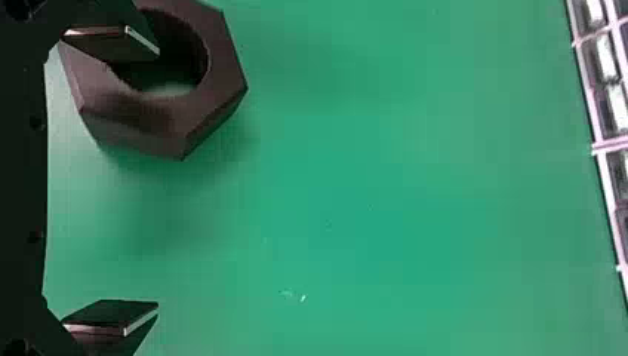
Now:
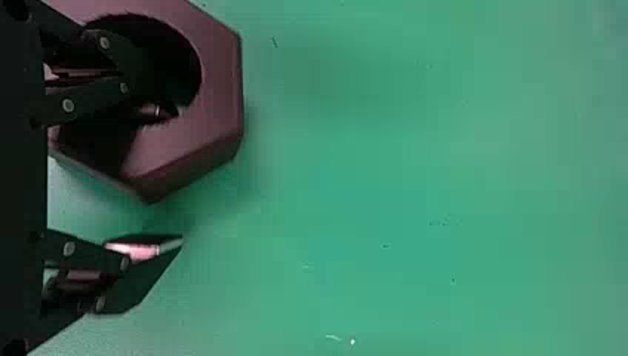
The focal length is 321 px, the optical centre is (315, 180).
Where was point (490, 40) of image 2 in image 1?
[431, 50]
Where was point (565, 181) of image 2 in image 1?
[486, 172]
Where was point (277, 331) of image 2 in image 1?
[240, 288]
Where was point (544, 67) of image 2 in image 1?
[475, 75]
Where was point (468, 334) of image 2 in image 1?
[399, 294]
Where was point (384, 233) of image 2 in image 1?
[332, 211]
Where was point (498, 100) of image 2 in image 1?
[434, 102]
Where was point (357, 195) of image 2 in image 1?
[310, 178]
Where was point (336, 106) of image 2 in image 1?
[295, 102]
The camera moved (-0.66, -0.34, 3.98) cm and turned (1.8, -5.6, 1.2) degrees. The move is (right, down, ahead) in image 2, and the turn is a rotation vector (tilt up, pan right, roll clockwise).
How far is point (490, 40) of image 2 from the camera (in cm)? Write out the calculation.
In image 1: (431, 50)
Lens distortion: small
With the camera's turn undone = (431, 50) rotated by (-1.8, 5.6, -1.2) degrees = (463, 54)
Shift in x = 463 - 490 = -27 px
Pixels from centre = 463 - 315 = 148 px
Depth = (focal length * move right - pixels from centre * move ahead) / shift = (321 * (-0.66) - 148 * 3.98) / (-27) = (-211.86 - 589.04) / (-27) = -800.9 / (-27) = 29.7 cm
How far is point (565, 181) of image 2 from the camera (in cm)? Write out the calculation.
In image 1: (486, 172)
Lens distortion: small
With the camera's turn undone = (486, 172) rotated by (-1.8, 5.6, -1.2) degrees = (528, 178)
Shift in x = 528 - 565 = -37 px
Pixels from centre = 528 - 315 = 213 px
Depth = (focal length * move right - pixels from centre * move ahead) / shift = (321 * (-0.66) - 213 * 3.98) / (-37) = (-211.86 - 847.74) / (-37) = -1059.6 / (-37) = 28.6 cm
